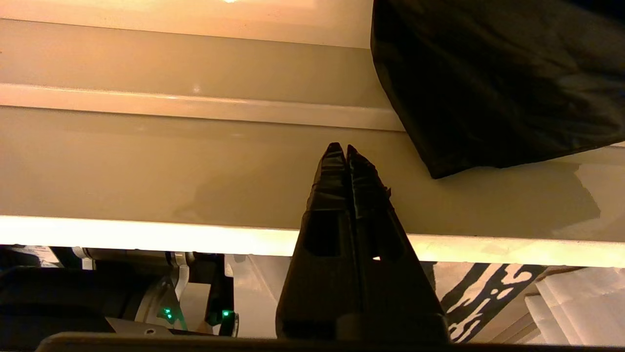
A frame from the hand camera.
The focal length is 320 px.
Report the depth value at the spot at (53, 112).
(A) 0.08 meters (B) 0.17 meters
(B) 0.17 meters
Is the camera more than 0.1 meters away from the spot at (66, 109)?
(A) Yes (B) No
(A) Yes
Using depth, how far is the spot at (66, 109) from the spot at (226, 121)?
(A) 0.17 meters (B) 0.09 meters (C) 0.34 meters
(B) 0.09 meters
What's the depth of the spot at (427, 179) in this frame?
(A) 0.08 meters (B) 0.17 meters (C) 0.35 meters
(B) 0.17 meters
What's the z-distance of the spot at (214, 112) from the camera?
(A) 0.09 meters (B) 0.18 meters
(B) 0.18 meters
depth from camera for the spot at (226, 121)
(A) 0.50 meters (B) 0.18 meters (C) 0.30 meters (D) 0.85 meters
(B) 0.18 meters
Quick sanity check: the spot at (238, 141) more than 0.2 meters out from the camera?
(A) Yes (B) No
(B) No
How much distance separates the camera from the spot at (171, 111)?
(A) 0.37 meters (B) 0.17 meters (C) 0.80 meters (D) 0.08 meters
(B) 0.17 meters
